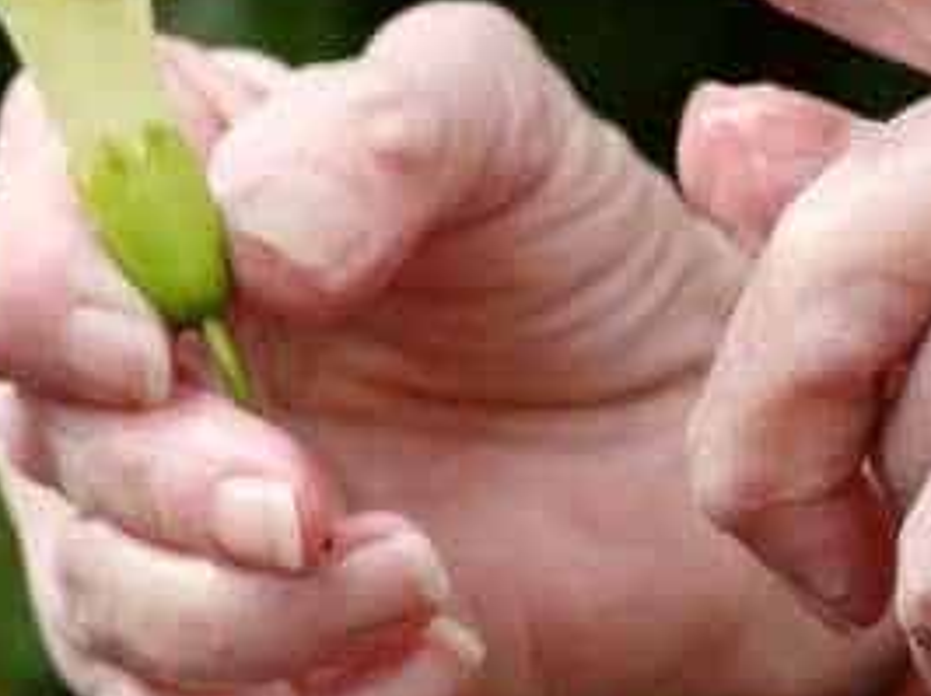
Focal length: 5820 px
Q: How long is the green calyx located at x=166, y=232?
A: 2.6 centimetres
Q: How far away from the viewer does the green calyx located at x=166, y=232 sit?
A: 51.6 centimetres
